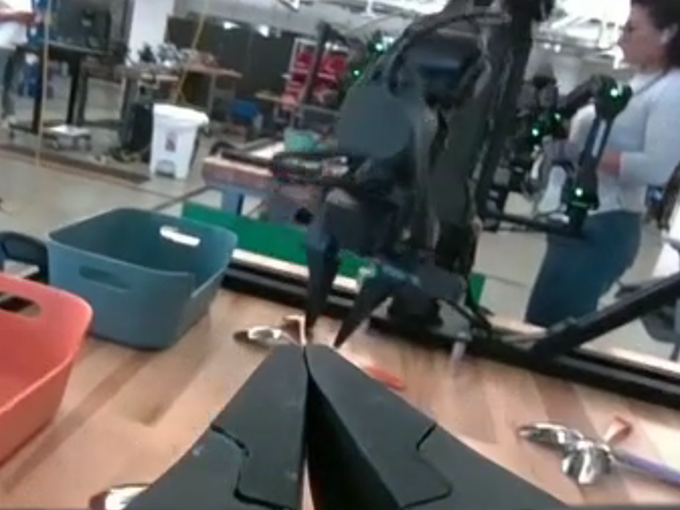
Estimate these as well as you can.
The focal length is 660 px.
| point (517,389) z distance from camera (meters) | 0.69 |
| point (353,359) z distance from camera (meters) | 0.67 |
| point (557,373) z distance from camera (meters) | 0.76 |
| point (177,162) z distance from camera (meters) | 4.92 |
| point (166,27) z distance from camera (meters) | 5.02 |
